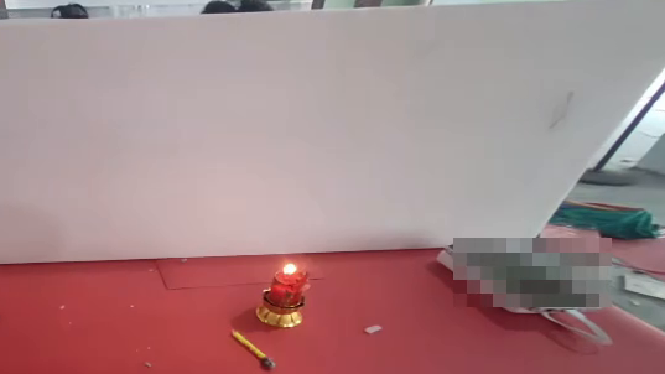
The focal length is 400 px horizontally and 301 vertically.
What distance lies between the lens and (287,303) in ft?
1.532

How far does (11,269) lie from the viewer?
456mm

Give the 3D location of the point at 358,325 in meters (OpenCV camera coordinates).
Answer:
(0.037, 0.215, 0.515)

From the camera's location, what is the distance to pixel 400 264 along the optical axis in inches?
27.49

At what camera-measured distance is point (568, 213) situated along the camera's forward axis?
2.936 m

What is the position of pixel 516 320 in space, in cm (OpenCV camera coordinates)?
(20.6, 21.7, 60.3)

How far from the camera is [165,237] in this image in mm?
568

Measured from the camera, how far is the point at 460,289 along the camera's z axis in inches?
25.59

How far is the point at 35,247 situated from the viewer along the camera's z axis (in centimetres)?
48.9

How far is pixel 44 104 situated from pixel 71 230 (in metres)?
0.246

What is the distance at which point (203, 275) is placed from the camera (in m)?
0.554

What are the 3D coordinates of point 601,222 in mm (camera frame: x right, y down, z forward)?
(1204, 292, 2820)

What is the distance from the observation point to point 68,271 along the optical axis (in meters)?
0.488
